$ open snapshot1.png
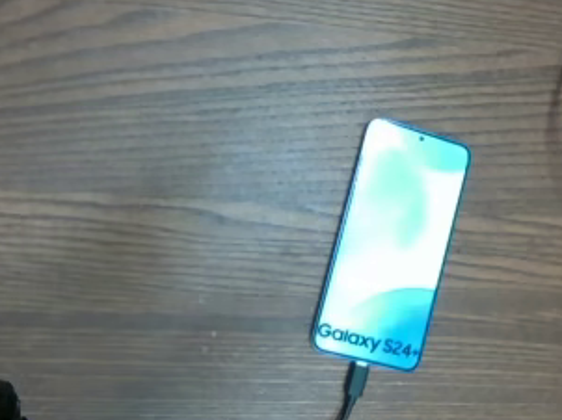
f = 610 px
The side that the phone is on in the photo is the right.
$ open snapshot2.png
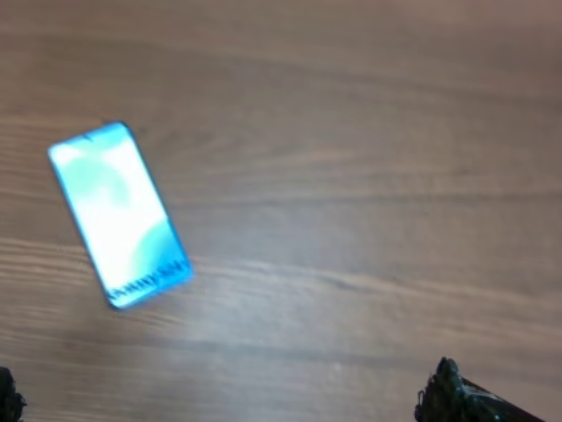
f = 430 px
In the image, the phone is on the left.
